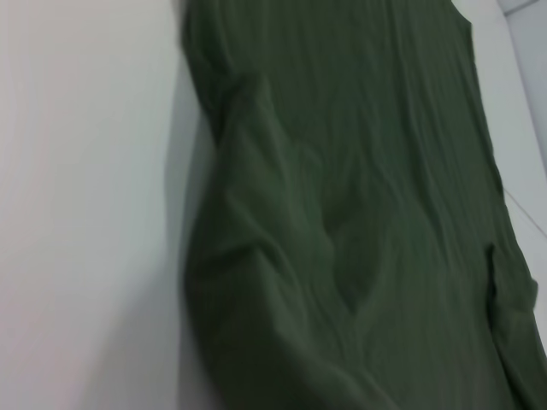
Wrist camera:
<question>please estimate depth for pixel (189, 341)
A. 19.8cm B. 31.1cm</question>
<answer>A</answer>
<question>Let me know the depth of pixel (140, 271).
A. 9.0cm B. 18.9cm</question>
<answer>B</answer>
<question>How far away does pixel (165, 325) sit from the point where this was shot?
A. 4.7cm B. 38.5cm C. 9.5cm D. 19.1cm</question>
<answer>D</answer>
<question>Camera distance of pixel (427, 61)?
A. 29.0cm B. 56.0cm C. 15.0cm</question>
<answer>B</answer>
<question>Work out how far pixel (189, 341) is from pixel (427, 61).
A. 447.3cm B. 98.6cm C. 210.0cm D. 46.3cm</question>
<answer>D</answer>
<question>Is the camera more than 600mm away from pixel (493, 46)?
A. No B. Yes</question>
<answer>B</answer>
